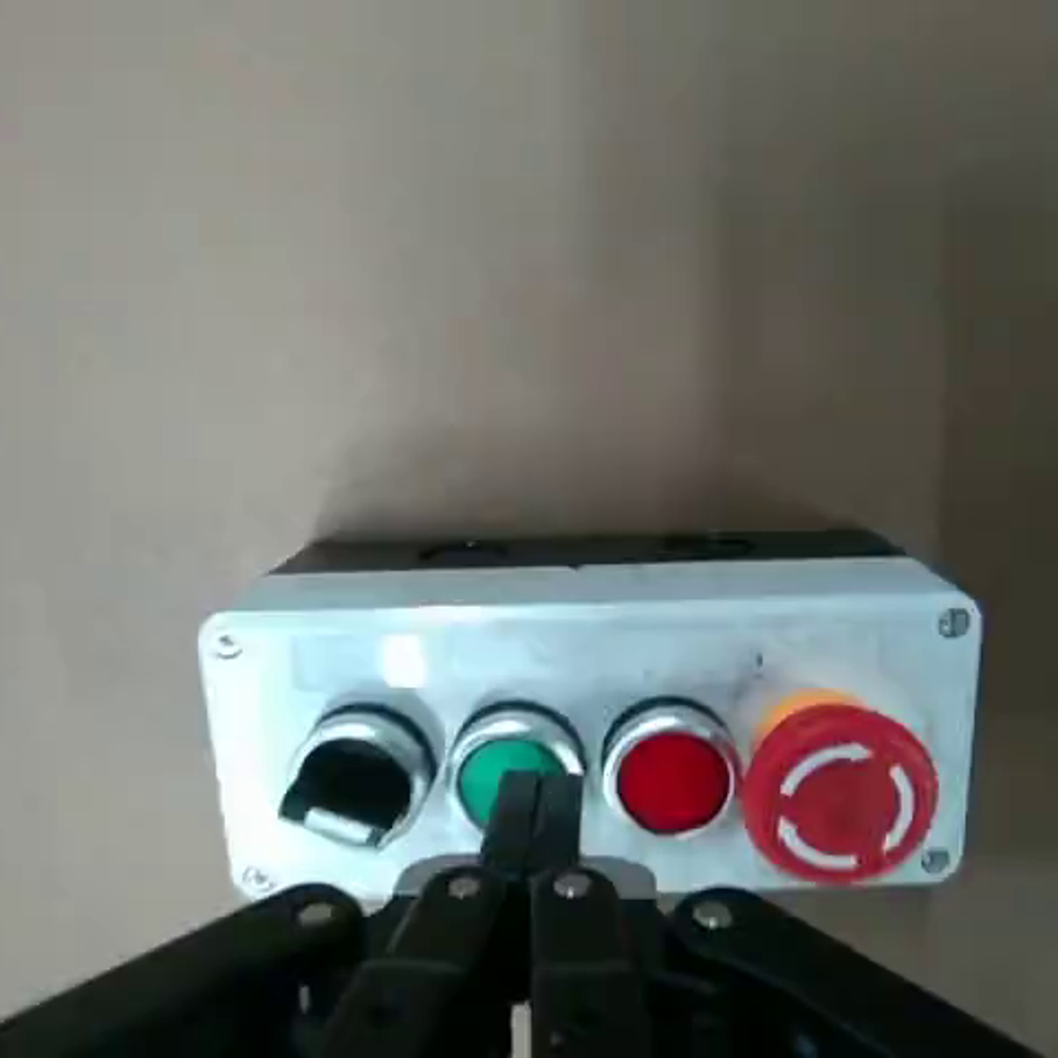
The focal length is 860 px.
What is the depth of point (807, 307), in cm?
23.1
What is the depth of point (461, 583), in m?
0.200
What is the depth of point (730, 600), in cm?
18.3
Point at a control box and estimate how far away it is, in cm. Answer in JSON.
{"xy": [754, 695], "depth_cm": 18.4}
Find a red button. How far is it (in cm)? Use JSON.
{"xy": [843, 783], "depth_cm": 16.8}
